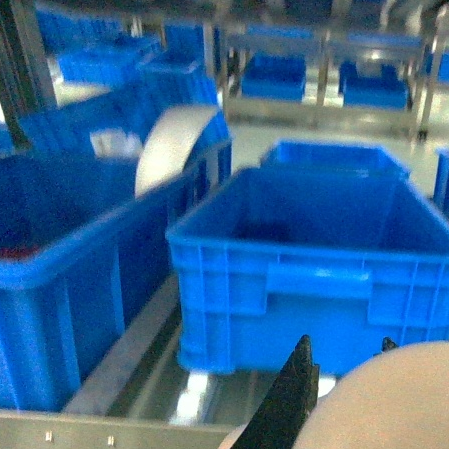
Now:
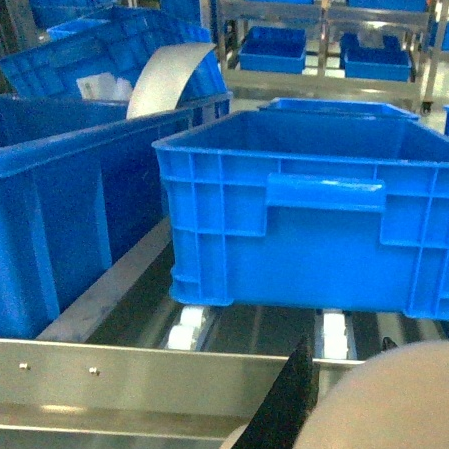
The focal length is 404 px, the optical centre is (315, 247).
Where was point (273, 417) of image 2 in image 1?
on the gripper
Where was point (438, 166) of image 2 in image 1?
[418, 261]
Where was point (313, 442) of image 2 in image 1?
on the gripper
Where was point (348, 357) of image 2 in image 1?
hidden
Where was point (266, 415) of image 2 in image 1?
on the gripper
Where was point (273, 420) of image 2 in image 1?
on the gripper
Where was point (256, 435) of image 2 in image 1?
on the gripper
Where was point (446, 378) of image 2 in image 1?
on the gripper
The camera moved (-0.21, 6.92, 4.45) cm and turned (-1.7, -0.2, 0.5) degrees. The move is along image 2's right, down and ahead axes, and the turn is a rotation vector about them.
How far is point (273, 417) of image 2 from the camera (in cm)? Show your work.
In image 1: it moves with the camera, so can't triangulate
Depth ≈ 7.7 cm
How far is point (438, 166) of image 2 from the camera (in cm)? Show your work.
In image 1: (418, 261)
Lens distortion: small
Without the rotation = (418, 261) rotated by (1.7, 0.2, -0.5) degrees = (420, 248)
Disparity in y = 248 − 166 = 82 px
Pixels from centre = 248 − 247 = 1 px
Depth = (focal length × move down − pixels from centre × move ahead) ÷ disparity = (404 × 6.92 − 1 × 4.45) ÷ 82 = (2795.68 − 4.45) ÷ 82 = 2791.23 ÷ 82 = 34.0 cm
